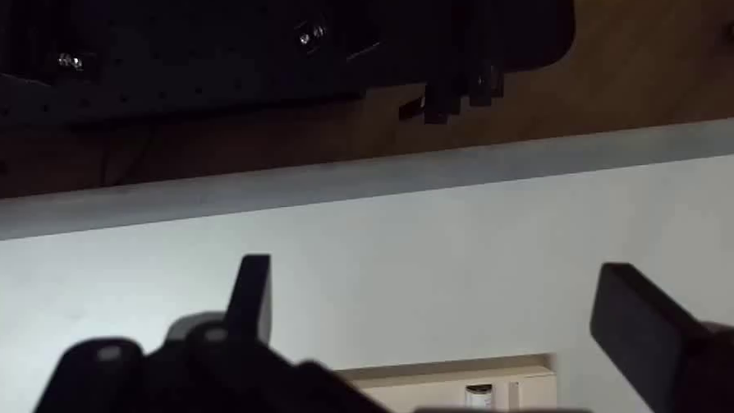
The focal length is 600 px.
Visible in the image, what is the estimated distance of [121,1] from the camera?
47.1cm

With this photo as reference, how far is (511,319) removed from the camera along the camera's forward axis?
0.59 meters

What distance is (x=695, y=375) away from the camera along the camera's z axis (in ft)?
0.34

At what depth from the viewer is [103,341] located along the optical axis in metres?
0.10

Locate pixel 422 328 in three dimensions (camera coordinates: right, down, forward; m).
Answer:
(0.052, 0.115, 0.573)

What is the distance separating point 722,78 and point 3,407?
1483mm

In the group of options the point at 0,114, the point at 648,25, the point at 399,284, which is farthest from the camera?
the point at 648,25

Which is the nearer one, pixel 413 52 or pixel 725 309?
pixel 413 52

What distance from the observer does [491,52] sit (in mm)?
499

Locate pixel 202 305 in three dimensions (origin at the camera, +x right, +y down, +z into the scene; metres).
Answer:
(-0.148, 0.088, 0.530)

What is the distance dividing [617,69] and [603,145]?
850mm

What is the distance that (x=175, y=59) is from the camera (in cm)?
48.3

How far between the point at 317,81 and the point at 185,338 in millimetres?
415

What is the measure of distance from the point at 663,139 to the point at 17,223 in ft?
1.96

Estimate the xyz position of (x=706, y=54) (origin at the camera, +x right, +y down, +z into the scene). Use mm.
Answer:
(739, -332, 1381)

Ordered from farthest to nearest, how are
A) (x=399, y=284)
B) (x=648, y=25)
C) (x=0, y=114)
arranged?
(x=648, y=25) > (x=399, y=284) > (x=0, y=114)

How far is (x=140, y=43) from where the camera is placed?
0.48m

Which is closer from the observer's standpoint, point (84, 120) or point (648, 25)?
point (84, 120)

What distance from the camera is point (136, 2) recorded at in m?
0.47

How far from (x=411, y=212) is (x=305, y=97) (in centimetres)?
14.5

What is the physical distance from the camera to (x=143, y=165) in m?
1.17

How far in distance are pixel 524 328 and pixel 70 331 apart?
1.377ft

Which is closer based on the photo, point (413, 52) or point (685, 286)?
point (413, 52)
